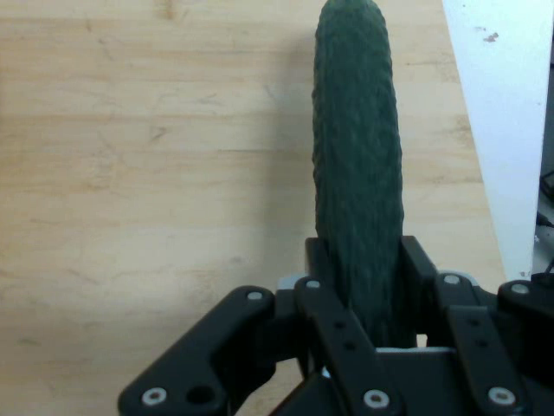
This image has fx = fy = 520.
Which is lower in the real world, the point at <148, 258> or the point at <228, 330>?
the point at <148, 258>

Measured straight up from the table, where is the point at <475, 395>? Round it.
17 centimeters

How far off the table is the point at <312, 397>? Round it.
16 centimeters

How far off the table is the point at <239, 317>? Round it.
13 centimeters

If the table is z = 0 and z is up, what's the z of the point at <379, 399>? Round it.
17 centimeters

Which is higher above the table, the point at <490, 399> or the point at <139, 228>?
the point at <490, 399>

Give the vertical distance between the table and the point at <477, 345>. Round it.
16 centimeters

